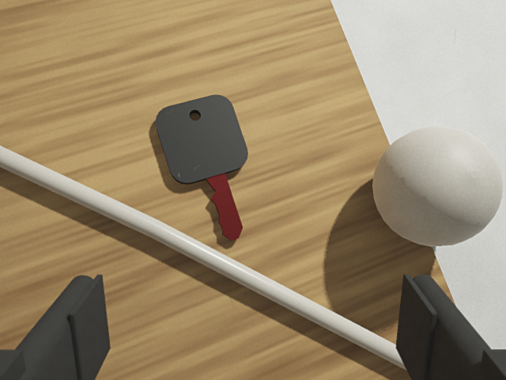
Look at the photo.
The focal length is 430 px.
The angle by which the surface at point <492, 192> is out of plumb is 65°.
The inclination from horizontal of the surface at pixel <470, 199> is 23°.
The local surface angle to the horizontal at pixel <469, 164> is 9°.
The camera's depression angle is 76°.
